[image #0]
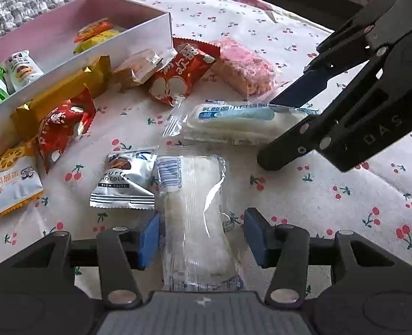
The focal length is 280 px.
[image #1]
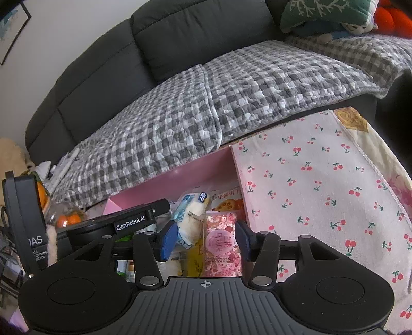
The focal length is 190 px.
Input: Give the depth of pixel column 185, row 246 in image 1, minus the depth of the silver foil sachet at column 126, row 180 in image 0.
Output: 3.8 cm
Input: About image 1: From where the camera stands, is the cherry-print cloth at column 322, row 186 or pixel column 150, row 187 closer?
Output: the cherry-print cloth at column 322, row 186
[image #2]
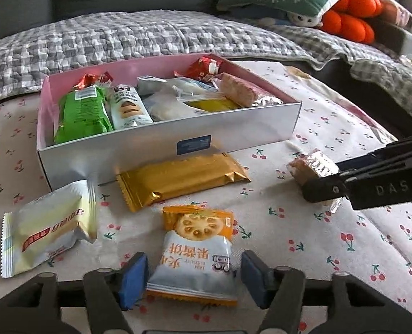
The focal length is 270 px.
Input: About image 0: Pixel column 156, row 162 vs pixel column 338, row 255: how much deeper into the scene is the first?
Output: 9.5 cm
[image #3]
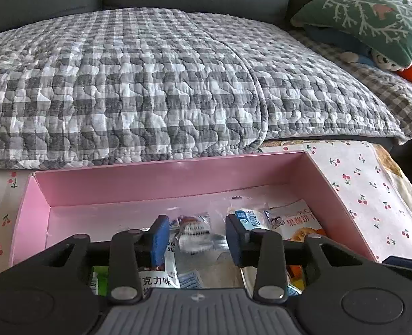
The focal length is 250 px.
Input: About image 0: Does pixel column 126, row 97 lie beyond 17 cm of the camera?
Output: yes
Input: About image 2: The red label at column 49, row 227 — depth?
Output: 15.4 cm
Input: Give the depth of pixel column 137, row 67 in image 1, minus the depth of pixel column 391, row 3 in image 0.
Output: 57.7 cm
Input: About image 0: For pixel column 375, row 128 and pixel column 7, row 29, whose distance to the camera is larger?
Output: pixel column 7, row 29
